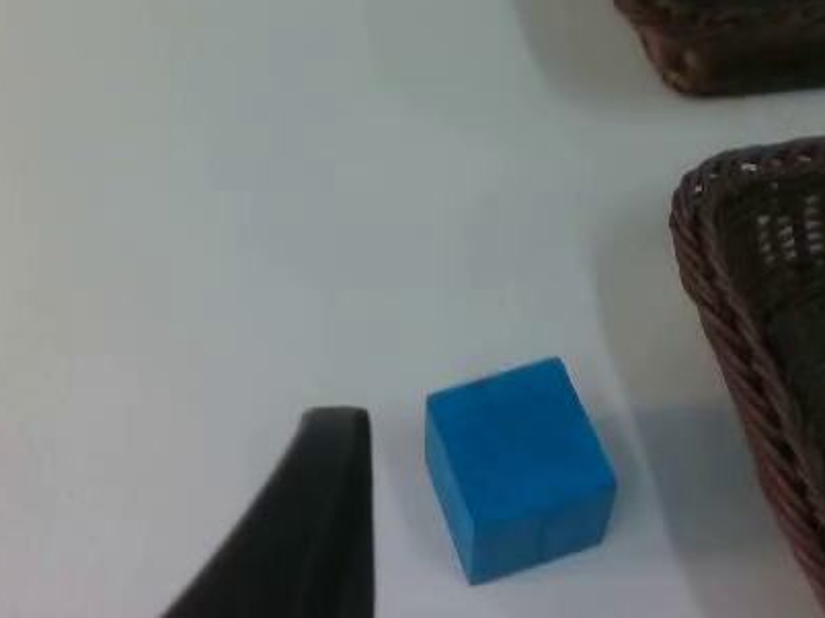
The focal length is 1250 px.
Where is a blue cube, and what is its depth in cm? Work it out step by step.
Location: (522, 467)
Edges: (487, 376), (551, 560)
Size in the image = sqrt((551 - 487)^2 + (560 - 376)^2) = 195 px
Physical size ≈ 6.5 cm
Distance = focal length * physical size / size in the image = 1250 * 6.5 / 195 = 41.7 cm
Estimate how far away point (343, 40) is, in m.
0.60
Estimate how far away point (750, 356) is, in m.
0.41
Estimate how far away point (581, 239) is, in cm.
51.9
